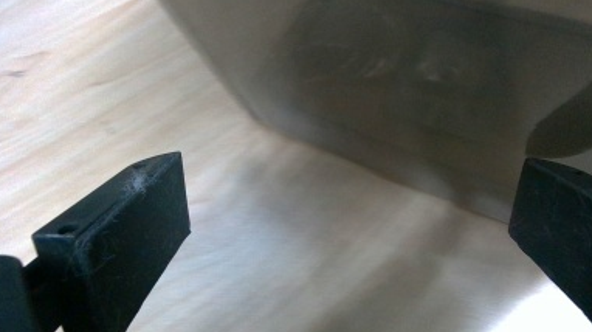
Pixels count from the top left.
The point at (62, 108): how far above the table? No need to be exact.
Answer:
0mm
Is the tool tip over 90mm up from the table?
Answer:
No
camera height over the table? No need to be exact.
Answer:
148mm
